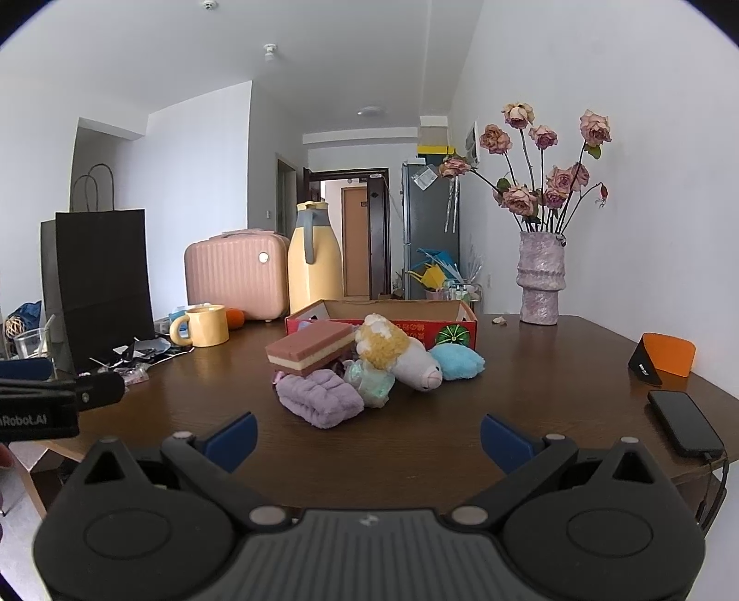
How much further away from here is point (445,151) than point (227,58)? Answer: Something like 1.10 m.
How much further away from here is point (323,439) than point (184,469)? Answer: Something like 0.28 m.
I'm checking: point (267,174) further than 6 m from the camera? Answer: no
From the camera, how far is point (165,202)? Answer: Roughly 2.89 m.
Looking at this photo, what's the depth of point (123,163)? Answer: The camera is 2.81 m from point (123,163).
